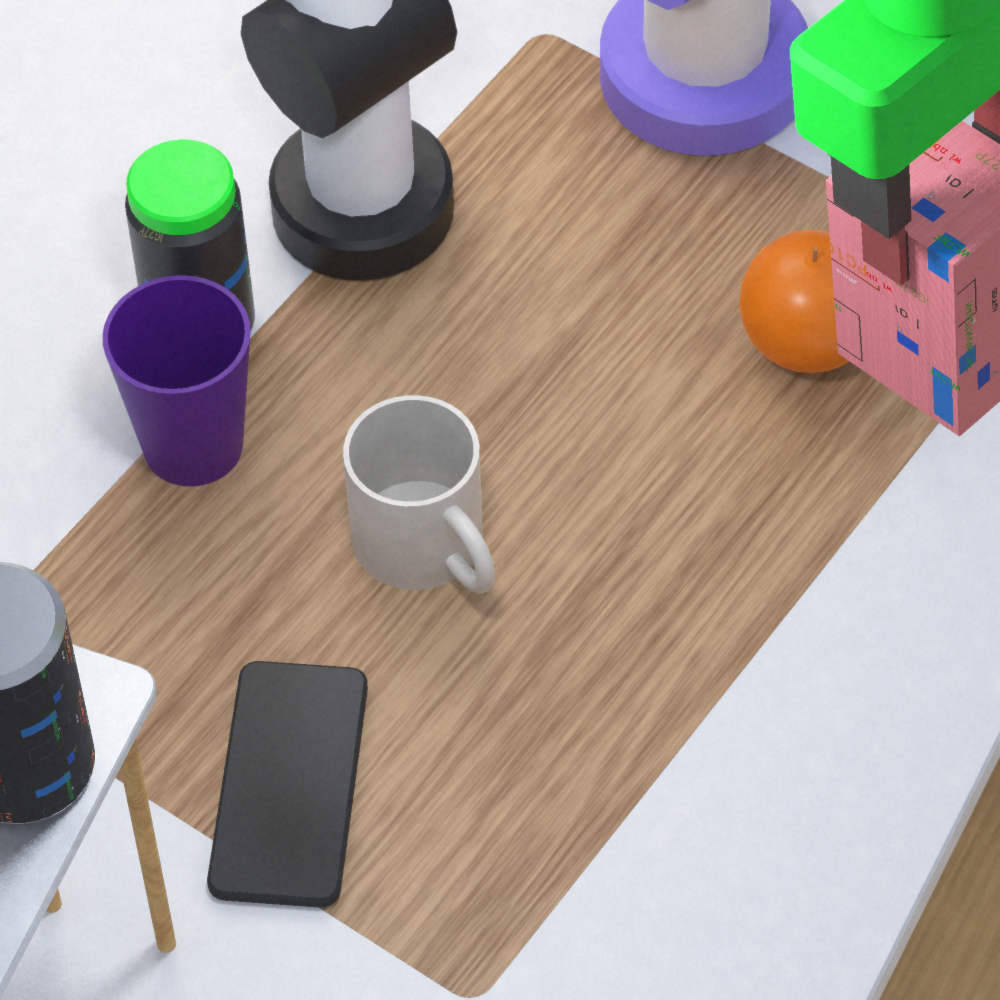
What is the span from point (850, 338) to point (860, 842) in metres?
0.31

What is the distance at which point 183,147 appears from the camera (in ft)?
6.57

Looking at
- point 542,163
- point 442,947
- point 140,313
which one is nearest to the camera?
point 442,947

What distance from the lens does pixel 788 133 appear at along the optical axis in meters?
2.17

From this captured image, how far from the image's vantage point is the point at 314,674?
1949 mm

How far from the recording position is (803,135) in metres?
1.56

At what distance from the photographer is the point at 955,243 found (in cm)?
160.3

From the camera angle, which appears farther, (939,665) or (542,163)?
(542,163)

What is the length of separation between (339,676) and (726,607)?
0.696ft

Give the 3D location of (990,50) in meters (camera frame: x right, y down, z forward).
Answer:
(0.205, -0.188, 1.539)

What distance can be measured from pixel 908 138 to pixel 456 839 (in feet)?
1.74

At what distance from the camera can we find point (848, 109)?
59.67 inches

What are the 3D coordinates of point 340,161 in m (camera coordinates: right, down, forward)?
(-0.089, -0.189, 2.055)

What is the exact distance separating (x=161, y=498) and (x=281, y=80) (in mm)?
239

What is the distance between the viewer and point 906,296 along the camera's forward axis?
1.65 m

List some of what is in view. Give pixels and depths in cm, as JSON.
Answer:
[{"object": "cup", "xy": [178, 353], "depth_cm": 202.5}, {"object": "box", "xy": [944, 291], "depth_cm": 161.6}]

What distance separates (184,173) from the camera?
1.99 metres
